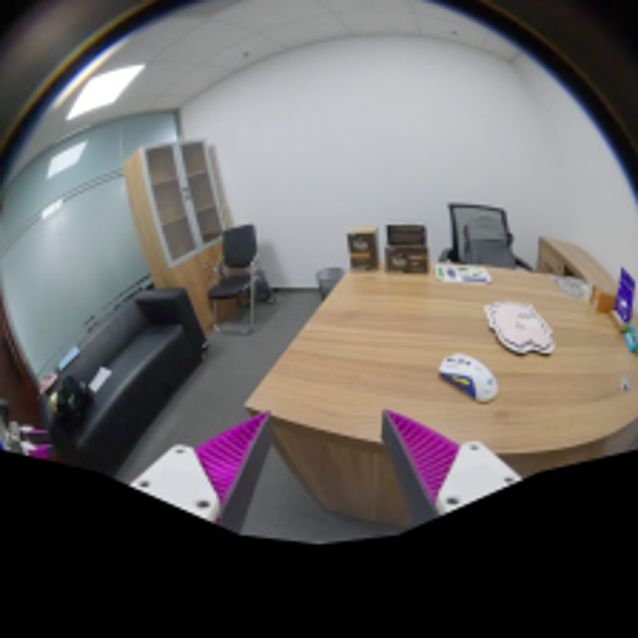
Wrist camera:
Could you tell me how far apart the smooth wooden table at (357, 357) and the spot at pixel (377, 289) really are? 0.32 m
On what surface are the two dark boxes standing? They are standing on a wooden desk.
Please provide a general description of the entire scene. The photo shows an office with white and glass walls, seen through a wide-angle lens with two magenta-ridged gripper fingers in the foreground. A large wooden desk holding several items occupies the right side, with a mesh-backed chair behind it. On the left are a black sofa, a tall cabinet with glass doors and a black chair with metal legs.
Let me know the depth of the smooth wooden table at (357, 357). 0.50 m
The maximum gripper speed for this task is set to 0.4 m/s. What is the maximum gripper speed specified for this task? 0.4 m/s
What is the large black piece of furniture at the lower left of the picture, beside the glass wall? It is a black sofa.
